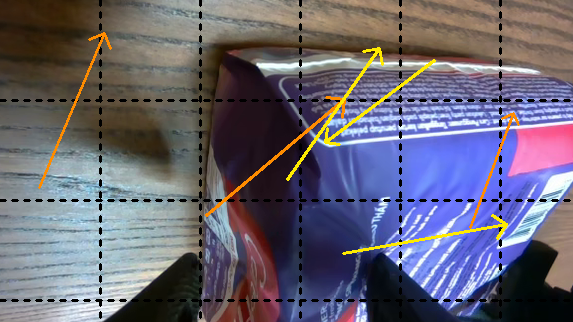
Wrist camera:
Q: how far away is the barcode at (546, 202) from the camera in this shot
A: It's roughly 4.3in from the lens.
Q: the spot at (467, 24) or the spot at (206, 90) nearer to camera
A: The spot at (206, 90) is closer.
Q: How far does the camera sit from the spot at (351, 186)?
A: The spot at (351, 186) sits about 2.4in away.
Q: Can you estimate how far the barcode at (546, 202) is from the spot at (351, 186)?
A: About 3.6in, straight-line.
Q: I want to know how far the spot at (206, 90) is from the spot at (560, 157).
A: Roughly 4.2in in a straight line.
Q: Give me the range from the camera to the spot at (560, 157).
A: Depth: 3.7in.
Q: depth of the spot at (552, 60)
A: 6.6in or so.
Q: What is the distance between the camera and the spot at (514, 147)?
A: 3.3in from the camera.
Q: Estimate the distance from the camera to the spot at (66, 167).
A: Approximately 3.6in.
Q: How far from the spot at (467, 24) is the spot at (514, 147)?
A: Best guess: 2.7in.
